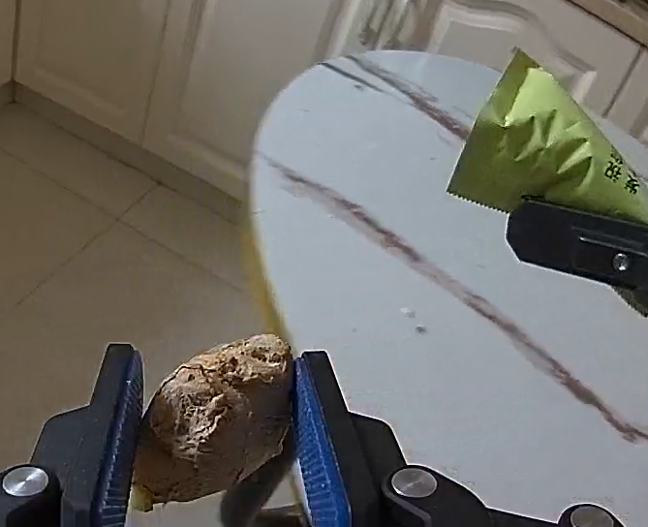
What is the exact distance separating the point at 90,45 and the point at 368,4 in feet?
2.309

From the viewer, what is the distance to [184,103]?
1386mm

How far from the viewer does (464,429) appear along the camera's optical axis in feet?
1.154

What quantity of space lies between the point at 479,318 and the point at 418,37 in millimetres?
809

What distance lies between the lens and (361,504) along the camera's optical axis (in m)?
0.080

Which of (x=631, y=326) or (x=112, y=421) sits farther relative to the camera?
(x=631, y=326)

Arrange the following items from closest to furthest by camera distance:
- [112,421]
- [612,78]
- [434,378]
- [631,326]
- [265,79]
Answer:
[112,421]
[434,378]
[631,326]
[612,78]
[265,79]

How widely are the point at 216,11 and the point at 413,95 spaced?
0.734m

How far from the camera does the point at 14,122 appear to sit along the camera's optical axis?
1556 millimetres

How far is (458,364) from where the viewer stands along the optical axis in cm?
38.6

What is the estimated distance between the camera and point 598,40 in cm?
97.9

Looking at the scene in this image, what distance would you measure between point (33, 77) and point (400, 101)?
1269mm

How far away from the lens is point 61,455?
8.4 cm

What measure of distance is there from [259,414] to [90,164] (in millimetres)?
1558

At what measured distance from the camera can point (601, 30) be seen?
38.07 inches

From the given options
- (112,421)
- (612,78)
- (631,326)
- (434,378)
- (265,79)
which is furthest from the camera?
(265,79)

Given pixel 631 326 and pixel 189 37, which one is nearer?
pixel 631 326

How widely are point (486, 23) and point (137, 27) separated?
760 millimetres

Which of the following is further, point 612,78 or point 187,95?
point 187,95

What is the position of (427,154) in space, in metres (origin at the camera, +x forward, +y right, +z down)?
(0.564, 0.094, -0.095)

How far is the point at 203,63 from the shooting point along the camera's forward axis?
1.307 metres

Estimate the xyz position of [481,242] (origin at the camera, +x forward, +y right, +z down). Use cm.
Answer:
(49.0, 12.3, -1.5)

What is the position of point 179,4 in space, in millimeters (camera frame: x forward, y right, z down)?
(1242, -291, -541)
